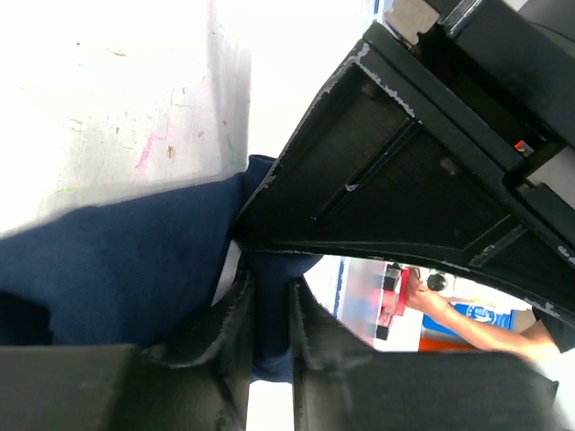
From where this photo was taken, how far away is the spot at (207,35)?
11.2 cm.

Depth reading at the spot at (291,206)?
11.9 cm.

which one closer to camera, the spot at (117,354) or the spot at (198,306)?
The spot at (117,354).

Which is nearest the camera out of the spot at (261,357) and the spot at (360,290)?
The spot at (261,357).

